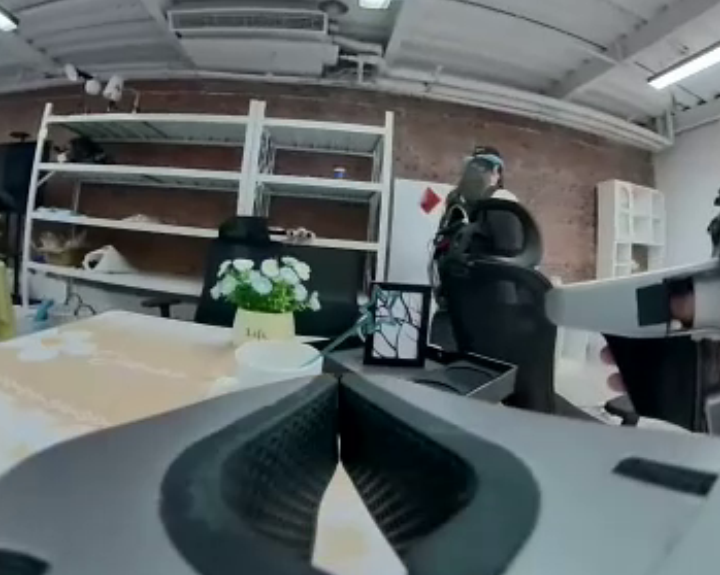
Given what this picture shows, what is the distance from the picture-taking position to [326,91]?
2.512 meters

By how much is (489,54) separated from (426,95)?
29.35 inches

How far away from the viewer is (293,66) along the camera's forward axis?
223.8cm

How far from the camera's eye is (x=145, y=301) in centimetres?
134.8

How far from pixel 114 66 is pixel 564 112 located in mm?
4659

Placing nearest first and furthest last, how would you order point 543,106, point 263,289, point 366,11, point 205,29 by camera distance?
1. point 263,289
2. point 205,29
3. point 366,11
4. point 543,106

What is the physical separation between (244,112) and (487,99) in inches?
91.39

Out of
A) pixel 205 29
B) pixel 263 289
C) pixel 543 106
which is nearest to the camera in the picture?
pixel 263 289

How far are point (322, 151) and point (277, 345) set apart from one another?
2526mm

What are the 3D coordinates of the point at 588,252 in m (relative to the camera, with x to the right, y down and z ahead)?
(2.584, -0.300, 3.116)

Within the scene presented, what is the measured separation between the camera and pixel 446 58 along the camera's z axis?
7.938ft

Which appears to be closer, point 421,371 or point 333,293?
point 421,371

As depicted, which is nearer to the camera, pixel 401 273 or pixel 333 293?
pixel 333 293

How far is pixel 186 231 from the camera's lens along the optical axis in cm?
196.3

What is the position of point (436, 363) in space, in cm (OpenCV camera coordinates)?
(14.5, 14.8, 59.8)

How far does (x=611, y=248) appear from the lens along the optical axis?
2.905 m

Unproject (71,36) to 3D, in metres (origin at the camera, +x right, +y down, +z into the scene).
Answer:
(-2.861, -2.347, 1.671)

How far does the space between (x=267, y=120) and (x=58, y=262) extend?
6.678 feet

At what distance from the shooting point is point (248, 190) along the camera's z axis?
6.345ft

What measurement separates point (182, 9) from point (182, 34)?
21.0cm

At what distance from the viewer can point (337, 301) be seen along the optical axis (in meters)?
1.849

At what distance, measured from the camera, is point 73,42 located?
177.1cm

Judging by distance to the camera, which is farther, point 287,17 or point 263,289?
point 287,17
